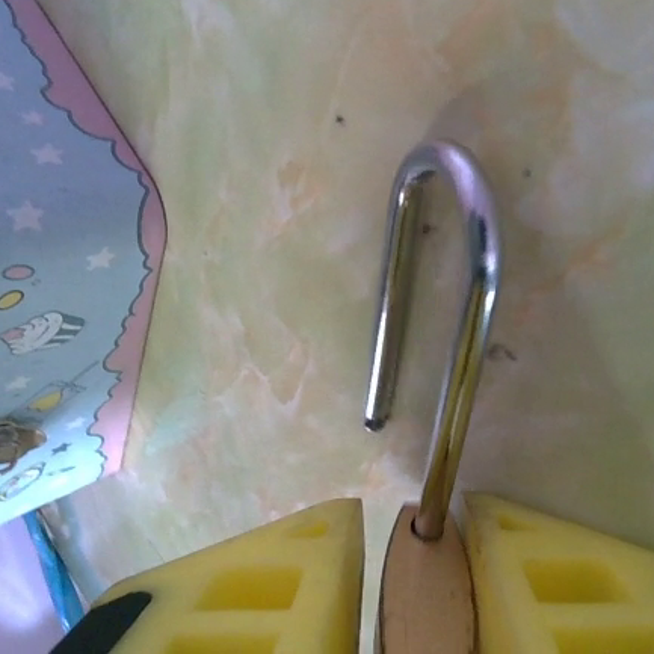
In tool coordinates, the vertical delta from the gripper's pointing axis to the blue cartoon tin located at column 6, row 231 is 34 mm up.
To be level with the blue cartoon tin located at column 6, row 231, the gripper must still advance 44 mm.
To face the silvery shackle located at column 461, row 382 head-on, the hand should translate 6 mm to the right and 30 mm up.
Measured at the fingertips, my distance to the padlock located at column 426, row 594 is 17 mm.
